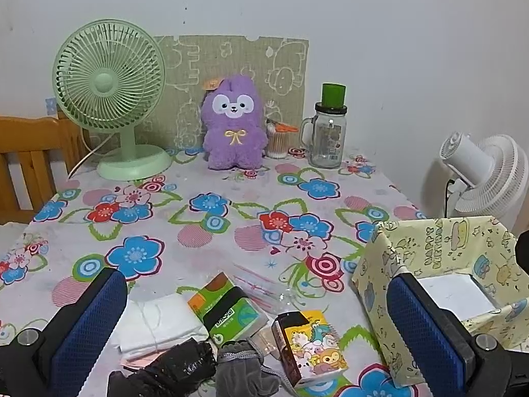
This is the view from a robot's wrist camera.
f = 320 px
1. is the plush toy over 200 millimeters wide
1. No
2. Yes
1
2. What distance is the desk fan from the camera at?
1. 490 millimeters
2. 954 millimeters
1
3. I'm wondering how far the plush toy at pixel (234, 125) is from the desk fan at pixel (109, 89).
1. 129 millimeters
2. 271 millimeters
2
